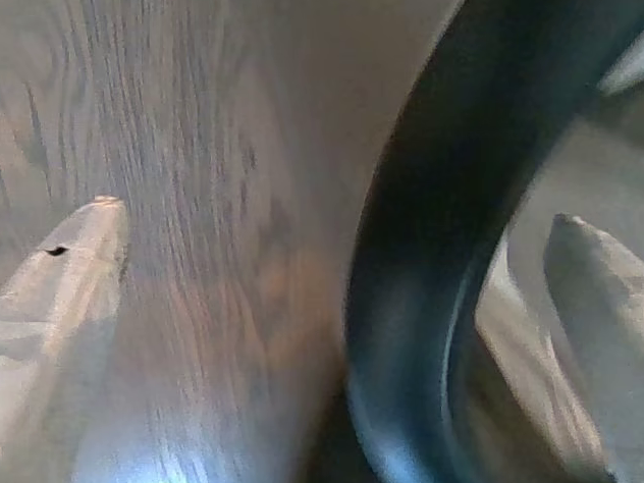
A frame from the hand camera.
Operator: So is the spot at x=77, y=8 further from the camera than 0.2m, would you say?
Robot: Yes
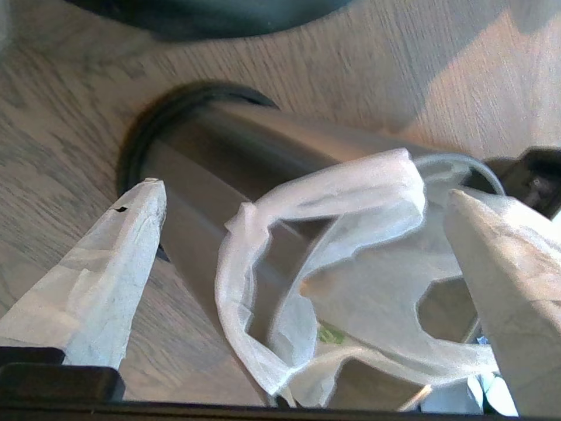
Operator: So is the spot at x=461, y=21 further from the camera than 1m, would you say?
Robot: No
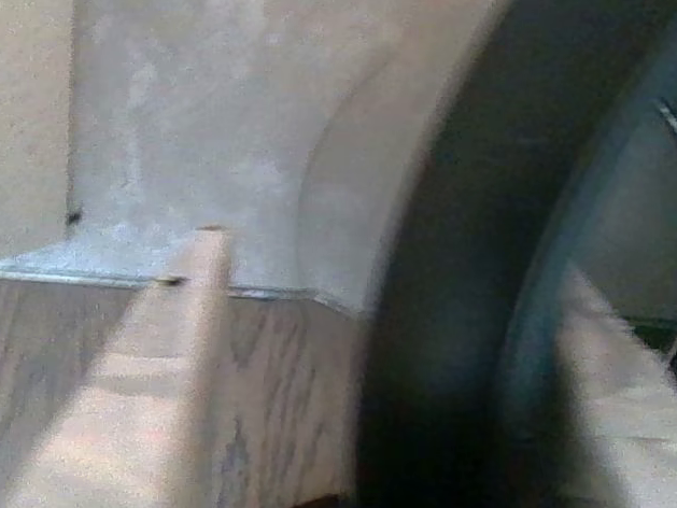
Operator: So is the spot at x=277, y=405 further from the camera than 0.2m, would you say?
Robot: Yes
